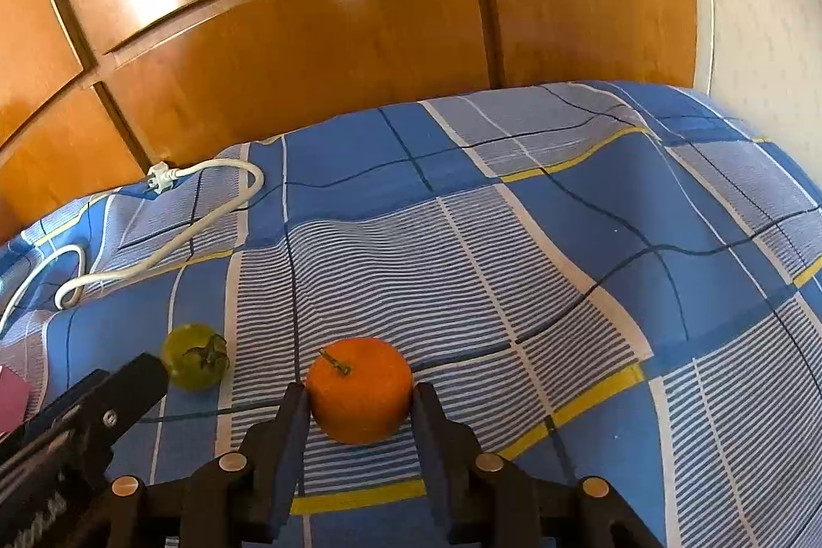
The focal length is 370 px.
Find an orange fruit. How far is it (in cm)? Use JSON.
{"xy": [359, 397], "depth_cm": 10.7}
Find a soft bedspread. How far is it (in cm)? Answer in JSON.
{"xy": [546, 249], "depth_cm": 16.8}
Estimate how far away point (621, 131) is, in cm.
20.5
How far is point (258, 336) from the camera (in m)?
0.177
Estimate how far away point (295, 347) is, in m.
0.168
